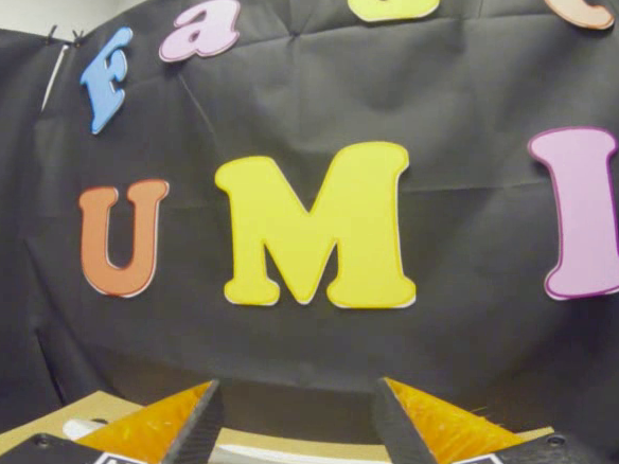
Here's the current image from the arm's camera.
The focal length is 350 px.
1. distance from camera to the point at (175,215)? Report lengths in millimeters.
~658 millimeters
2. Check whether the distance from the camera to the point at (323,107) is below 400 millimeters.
no
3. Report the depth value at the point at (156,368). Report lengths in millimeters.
~669 millimeters
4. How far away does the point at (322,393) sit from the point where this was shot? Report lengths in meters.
~0.550 meters
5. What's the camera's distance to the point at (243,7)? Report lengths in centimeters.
~64.3 centimeters
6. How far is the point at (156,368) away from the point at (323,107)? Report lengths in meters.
~0.726 meters
